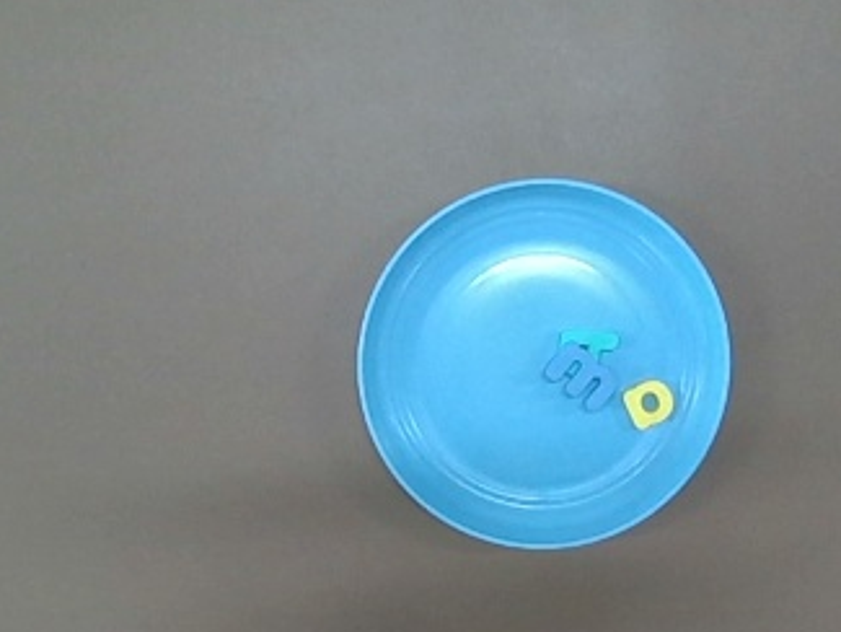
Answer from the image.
- How broad is the blue plate at column 547, row 358? No need to be exact.
- ~0.20 metres
- What's the range from the camera to the blue plate at column 547, row 358? No need to be exact.
- ~0.55 metres
